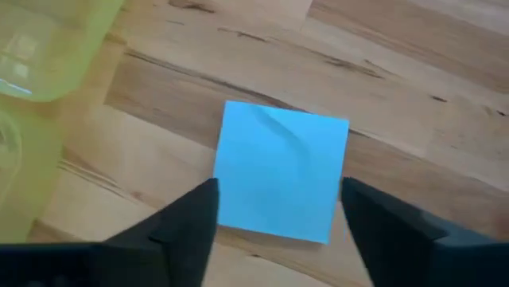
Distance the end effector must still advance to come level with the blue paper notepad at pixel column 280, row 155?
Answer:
Still 0.051 meters.
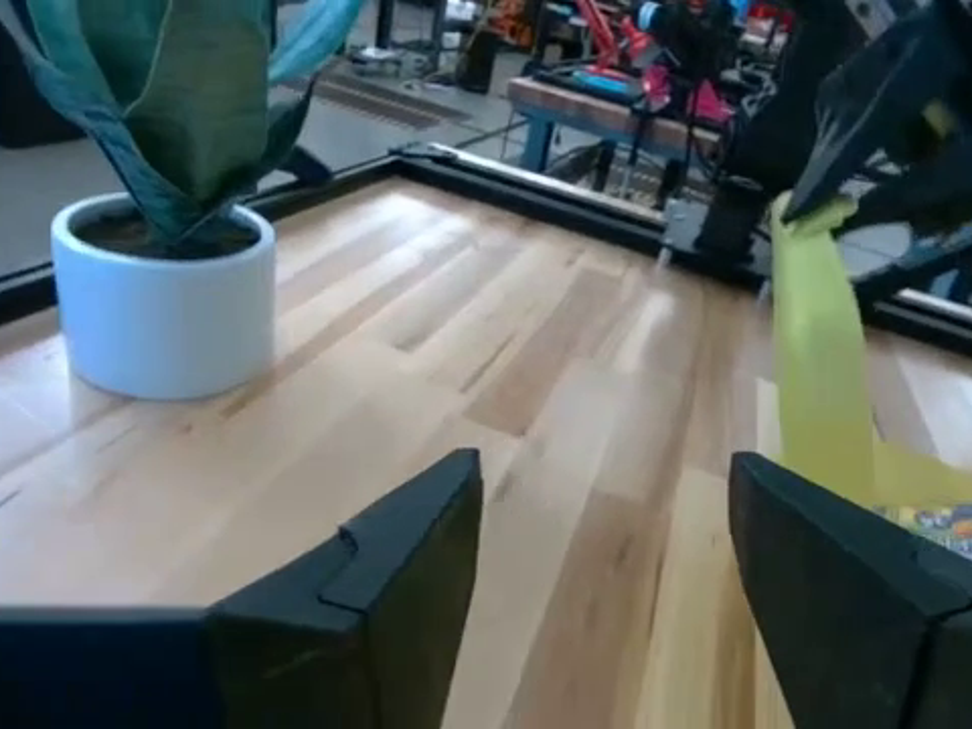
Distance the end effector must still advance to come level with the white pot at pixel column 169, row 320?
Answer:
Still 0.193 meters.
